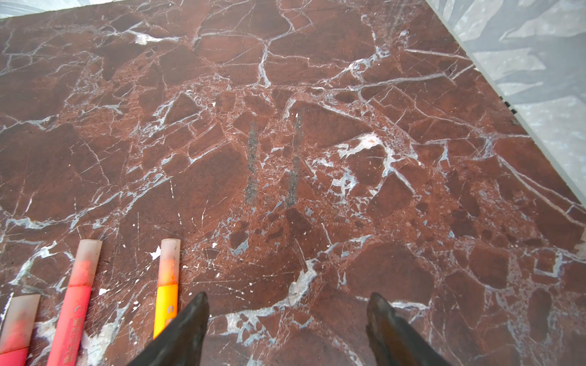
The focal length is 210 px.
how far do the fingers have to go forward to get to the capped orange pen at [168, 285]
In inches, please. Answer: 2.1 inches
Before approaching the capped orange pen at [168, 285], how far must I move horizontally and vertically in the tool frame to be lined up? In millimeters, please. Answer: 93 millimeters to the left / 56 millimeters down
